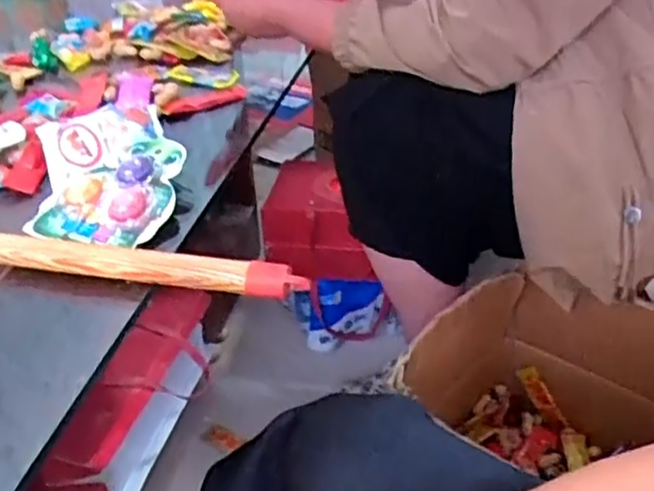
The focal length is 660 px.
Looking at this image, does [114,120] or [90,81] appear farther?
[90,81]

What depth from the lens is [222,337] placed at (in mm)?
1125

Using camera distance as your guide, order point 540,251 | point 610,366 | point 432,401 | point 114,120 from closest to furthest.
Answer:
point 114,120 → point 540,251 → point 610,366 → point 432,401

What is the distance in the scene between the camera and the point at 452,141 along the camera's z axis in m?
0.77

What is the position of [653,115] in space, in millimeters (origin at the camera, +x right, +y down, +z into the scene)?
(330, -131, 671)

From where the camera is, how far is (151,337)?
828 millimetres

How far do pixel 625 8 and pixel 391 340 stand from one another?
0.64 metres

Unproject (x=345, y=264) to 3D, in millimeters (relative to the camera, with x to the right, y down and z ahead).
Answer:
(29, 29, 1013)

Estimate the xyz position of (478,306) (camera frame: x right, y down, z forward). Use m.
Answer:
(0.192, 0.077, 0.839)

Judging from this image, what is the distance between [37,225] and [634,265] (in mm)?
609

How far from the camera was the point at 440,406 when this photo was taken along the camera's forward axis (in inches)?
36.00

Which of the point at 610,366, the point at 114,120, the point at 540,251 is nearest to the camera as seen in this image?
the point at 114,120

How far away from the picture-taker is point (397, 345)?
1.12 m

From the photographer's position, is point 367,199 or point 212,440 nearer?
point 367,199

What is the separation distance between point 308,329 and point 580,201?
0.52m

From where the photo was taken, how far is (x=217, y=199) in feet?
4.17

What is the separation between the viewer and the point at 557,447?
2.845 ft

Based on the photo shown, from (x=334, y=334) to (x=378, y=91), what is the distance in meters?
0.47

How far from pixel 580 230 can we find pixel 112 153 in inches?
19.54

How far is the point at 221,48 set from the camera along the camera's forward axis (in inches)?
37.73

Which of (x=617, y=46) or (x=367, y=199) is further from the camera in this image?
(x=367, y=199)

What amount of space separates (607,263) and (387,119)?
28.5 cm

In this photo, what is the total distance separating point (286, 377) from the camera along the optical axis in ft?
3.61
